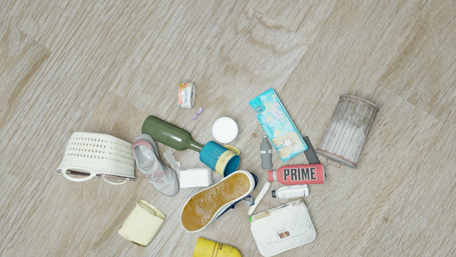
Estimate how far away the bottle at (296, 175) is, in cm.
104.0
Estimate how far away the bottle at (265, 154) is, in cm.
106.7
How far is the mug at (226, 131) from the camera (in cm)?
104.5
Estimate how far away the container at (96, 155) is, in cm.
101.2
